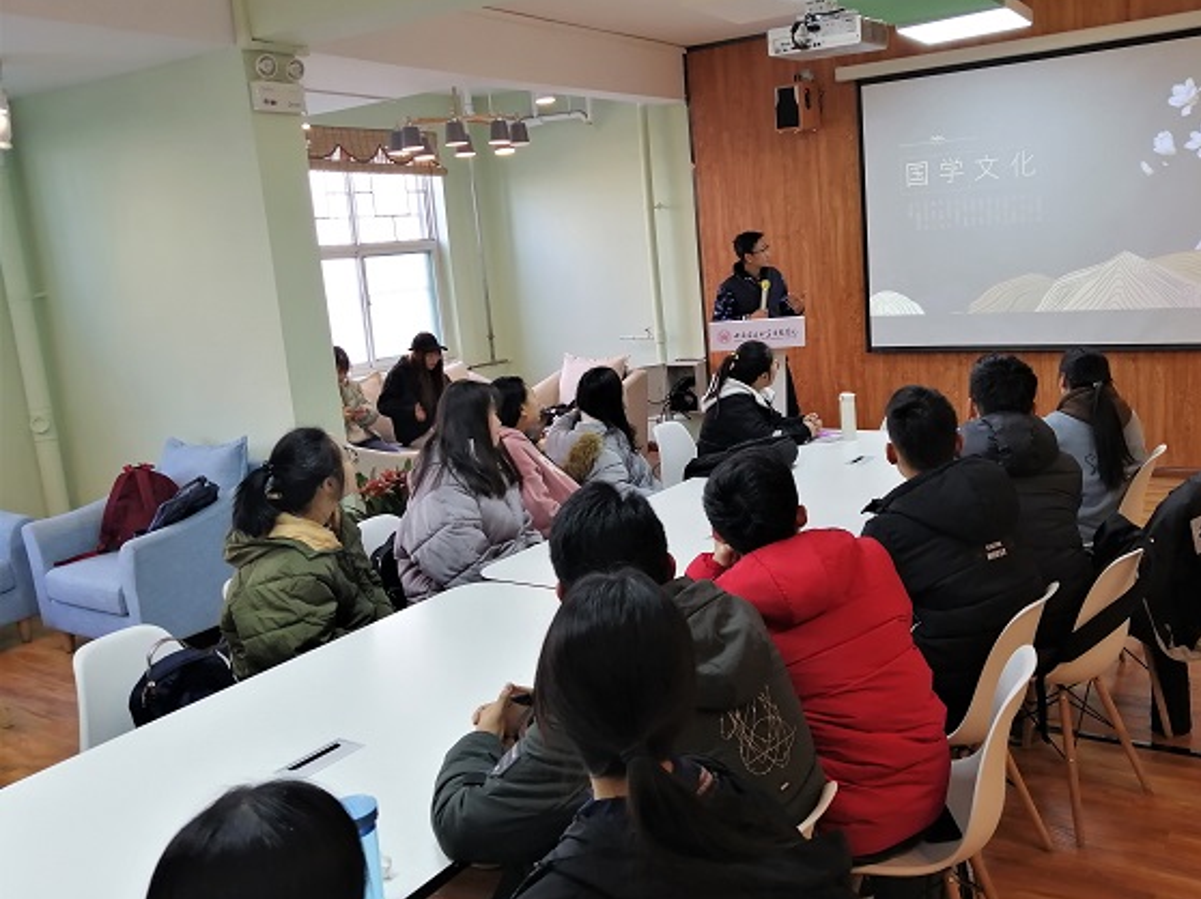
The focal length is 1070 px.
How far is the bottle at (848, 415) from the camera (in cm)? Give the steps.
Endpoints: (846, 391), (849, 440)
Real span ≈ 22.5 cm
Span in the image = sqrt((849 - 846)^2 + (440 - 391)^2) = 49 px
Distance = focal length * real span / span in the image = 1070 * 22.5 / 49 = 491.3 cm
